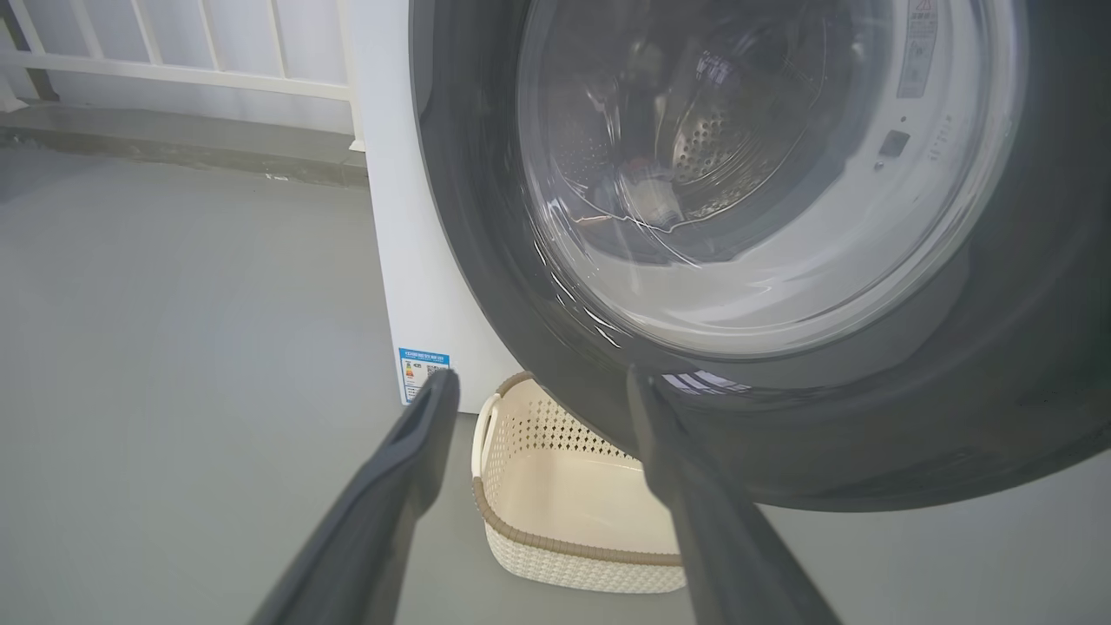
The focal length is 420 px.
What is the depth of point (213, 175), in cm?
105.5
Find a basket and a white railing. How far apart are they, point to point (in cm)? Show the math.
Basket: pixel (580, 530), depth ~ 50.0 cm
White railing: pixel (333, 89), depth ~ 99.5 cm
Difference across the image ~ 96.6 cm
Depth difference = 99.5 - 50.0 = 49.5 cm
Total distance = sqrt(difference across the image**2 + depth difference**2) = sqrt(96.6**2 + 49.5**2) = 108.5 cm
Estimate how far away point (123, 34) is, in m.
0.92
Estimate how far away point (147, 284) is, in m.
0.72
